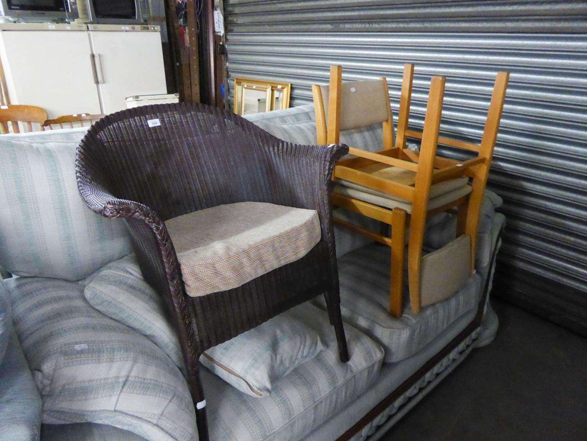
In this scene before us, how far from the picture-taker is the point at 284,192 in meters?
1.34

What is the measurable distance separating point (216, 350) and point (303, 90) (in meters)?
2.27

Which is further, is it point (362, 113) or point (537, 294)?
point (537, 294)

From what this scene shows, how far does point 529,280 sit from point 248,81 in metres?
2.47

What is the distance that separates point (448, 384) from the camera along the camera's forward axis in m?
1.64

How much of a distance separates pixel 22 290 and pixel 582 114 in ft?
6.71

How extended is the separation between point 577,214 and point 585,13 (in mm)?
797

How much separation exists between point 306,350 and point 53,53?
300 cm

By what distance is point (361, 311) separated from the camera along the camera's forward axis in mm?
1452

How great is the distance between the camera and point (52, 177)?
1134 millimetres

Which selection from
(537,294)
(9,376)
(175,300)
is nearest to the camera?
(9,376)

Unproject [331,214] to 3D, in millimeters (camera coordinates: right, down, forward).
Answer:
(110, -18, 1217)

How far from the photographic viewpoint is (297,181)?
1.27 meters

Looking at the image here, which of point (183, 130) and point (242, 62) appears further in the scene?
point (242, 62)

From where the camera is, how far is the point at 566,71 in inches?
66.5

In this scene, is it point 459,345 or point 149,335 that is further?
point 459,345

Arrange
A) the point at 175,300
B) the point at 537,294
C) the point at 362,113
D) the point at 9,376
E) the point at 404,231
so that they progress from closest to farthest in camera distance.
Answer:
1. the point at 9,376
2. the point at 175,300
3. the point at 404,231
4. the point at 362,113
5. the point at 537,294

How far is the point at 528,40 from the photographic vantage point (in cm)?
176

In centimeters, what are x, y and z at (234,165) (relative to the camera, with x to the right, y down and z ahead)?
(-20, -18, 139)

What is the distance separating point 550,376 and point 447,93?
4.38ft

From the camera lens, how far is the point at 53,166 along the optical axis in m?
1.14

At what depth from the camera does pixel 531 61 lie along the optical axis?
5.80 feet

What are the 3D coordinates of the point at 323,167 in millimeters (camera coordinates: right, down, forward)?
(84, -151, 1184)
